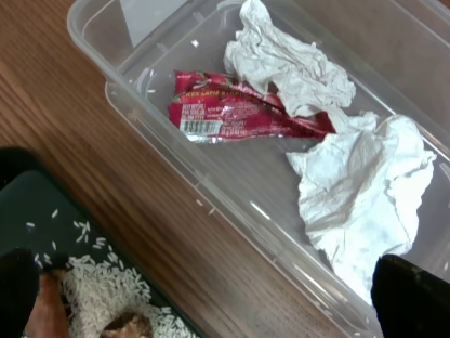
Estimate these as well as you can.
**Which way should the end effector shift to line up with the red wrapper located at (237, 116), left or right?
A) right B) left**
A)

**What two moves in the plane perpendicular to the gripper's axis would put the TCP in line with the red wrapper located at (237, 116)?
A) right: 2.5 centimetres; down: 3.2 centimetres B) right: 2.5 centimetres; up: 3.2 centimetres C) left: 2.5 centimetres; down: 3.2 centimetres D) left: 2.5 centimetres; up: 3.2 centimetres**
A)

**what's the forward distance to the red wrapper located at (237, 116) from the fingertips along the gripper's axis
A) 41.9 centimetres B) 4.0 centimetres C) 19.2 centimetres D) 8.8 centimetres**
C)

